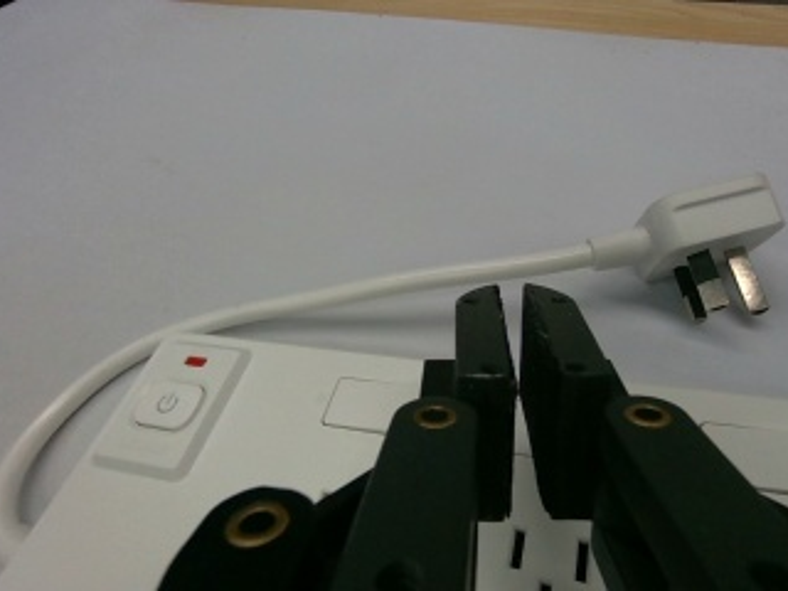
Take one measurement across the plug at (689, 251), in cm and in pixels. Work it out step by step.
Actual span ≈ 3.6 cm
Edge pixels: (677, 196), (705, 315)
Span in pixels = √((705 - 677)² + (315 - 196)²) = 122 px
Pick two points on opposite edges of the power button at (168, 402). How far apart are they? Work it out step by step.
Actual span ≈ 1.3 cm
Edge pixels: (164, 430), (171, 384)
Span in pixels = √((171 - 164)² + (430 - 384)²) = 47 px
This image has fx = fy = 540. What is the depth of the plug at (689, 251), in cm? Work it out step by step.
Depth = focal length · actual span / span in pixels = 540 · 3.6 / 122 = 15.9 cm
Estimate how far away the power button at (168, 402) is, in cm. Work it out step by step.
Depth = focal length · actual span / span in pixels = 540 · 1.3 / 47 = 14.9 cm
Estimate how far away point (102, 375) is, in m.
0.18
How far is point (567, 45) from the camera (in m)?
0.29
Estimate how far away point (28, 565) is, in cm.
11.9
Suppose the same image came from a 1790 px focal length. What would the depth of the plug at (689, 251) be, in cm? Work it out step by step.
Depth = focal length · actual span / span in pixels = 1790 · 3.6 / 122 = 52.8 cm
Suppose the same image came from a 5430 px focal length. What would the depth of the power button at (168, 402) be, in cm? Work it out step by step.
Depth = focal length · actual span / span in pixels = 5430 · 1.3 / 47 = 150.2 cm
